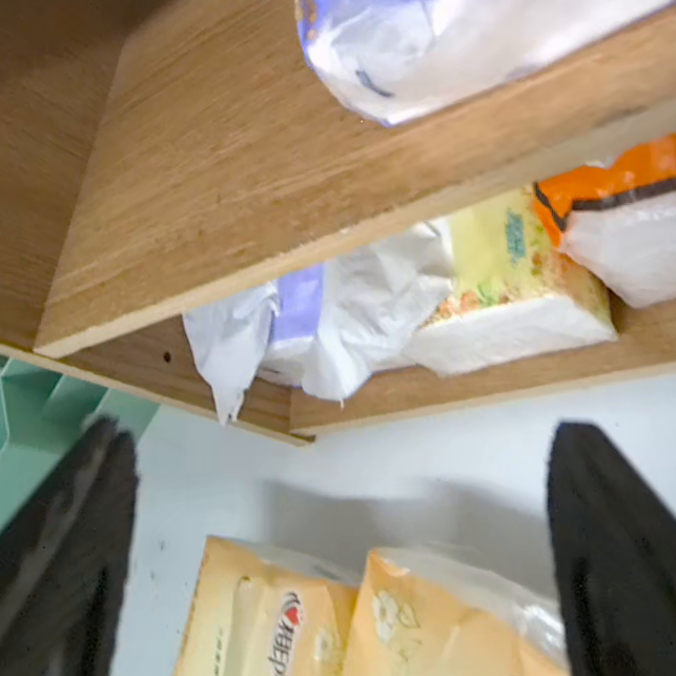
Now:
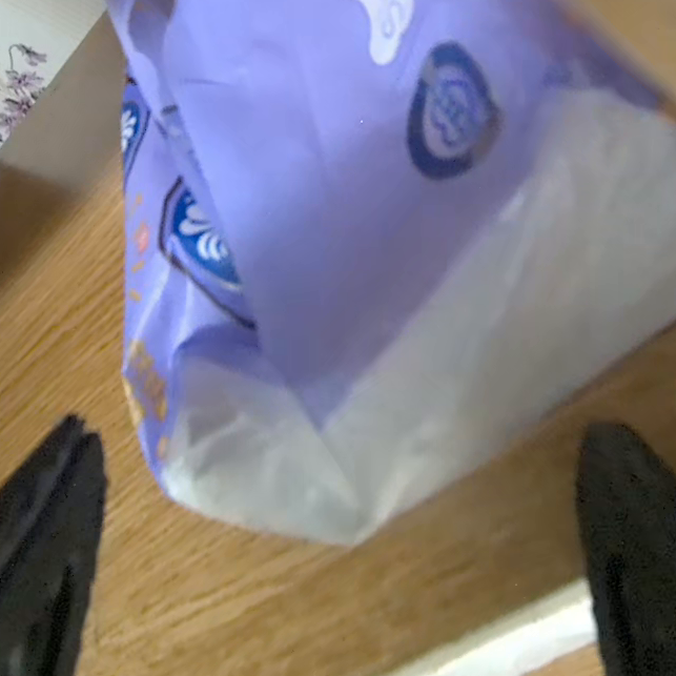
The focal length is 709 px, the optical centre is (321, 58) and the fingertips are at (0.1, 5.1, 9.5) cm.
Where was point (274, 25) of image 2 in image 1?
out of view
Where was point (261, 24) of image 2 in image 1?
out of view
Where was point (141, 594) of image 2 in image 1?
[253, 176]
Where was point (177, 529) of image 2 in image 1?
[286, 140]
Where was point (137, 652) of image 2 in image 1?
[246, 204]
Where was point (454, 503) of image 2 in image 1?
[477, 117]
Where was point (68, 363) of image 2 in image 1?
[216, 52]
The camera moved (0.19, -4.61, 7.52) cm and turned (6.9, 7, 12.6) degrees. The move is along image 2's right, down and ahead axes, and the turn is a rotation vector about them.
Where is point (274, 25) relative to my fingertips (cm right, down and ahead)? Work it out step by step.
Match in image 1: out of view, so can't triangulate
Depth by eye ≈ 11.9 cm
Right of the camera = (x − centre x) × depth ÷ focal length = (274 − 321) × 11.9 ÷ 709 = -0.8 cm
Down from the camera = (y − centre y) × depth ÷ focal length = (25 − 58) × 11.9 ÷ 709 = -0.6 cm
From the fingertips = (right, down, depth) − fingertips = (-0.8, -0.6, 11.9) − (0.1, 5.1, 9.5) = (-0.9, -5.7, 2.4) cm
Between the fingers? no
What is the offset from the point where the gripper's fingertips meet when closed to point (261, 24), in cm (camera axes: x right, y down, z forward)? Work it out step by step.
Match in image 1: out of view, so can't triangulate
Depth by eye ≈ 12.1 cm
Right of the camera = (x − centre x) × depth ÷ focal length = (261 − 321) × 12.1 ÷ 709 = -1.0 cm
Down from the camera = (y − centre y) × depth ÷ focal length = (24 − 58) × 12.1 ÷ 709 = -0.6 cm
From the fingertips = (right, down, depth) − fingertips = (-1.0, -0.6, 12.1) − (0.1, 5.1, 9.5) = (-1.1, -5.7, 2.6) cm
Between the fingers? no
